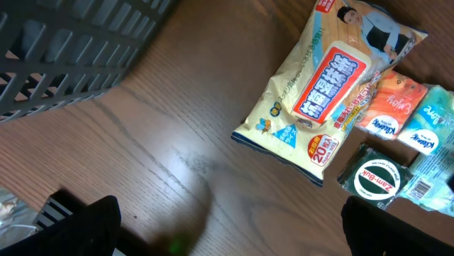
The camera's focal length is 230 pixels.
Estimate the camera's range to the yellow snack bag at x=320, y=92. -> Close to 0.266 m.
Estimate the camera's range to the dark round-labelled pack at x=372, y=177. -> Close to 0.288 m.
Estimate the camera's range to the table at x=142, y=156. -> Close to 0.339 m.
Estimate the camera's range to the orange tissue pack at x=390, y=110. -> Close to 0.267 m.
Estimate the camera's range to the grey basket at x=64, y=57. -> Close to 0.170 m.
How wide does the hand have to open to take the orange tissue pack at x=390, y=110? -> Roughly 0.047 m.
